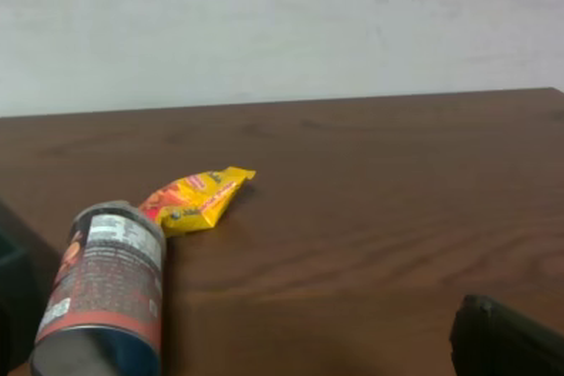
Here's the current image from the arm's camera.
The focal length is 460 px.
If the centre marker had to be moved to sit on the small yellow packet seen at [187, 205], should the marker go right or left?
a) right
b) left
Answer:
b
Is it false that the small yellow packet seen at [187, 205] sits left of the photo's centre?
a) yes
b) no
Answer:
b
